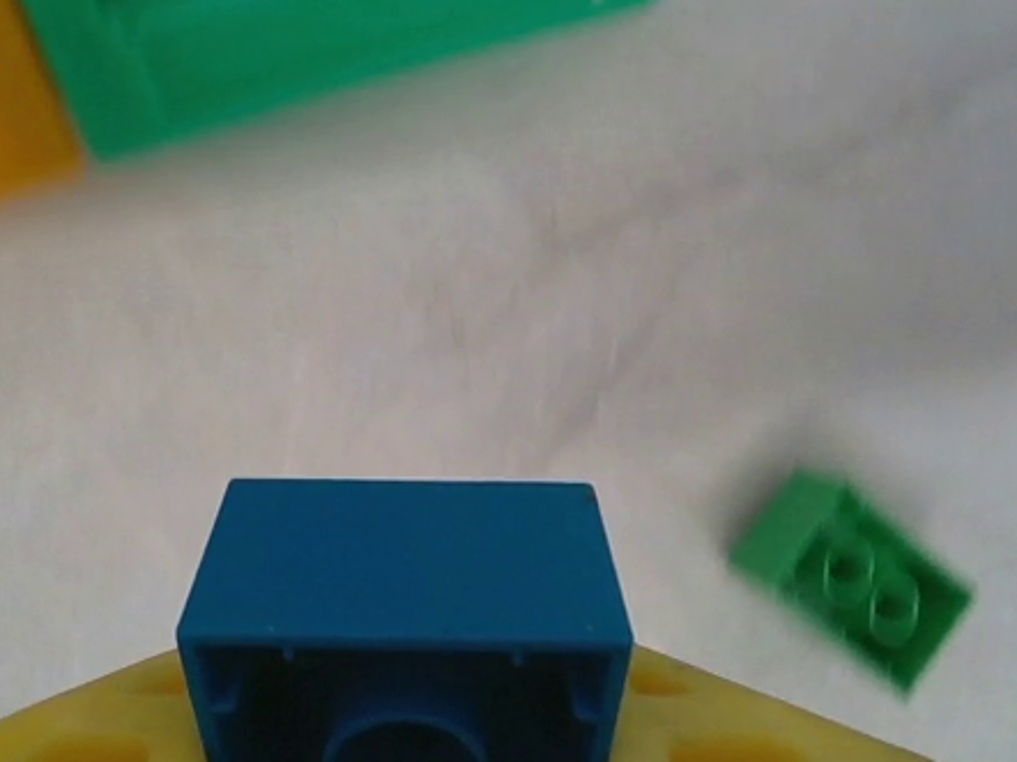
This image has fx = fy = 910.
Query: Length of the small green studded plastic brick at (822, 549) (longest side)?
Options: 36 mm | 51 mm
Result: 51 mm
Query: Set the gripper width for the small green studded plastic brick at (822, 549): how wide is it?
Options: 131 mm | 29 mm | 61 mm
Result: 29 mm
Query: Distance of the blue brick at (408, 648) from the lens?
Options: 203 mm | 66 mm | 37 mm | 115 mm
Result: 66 mm
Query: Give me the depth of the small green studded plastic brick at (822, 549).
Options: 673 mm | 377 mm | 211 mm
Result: 211 mm
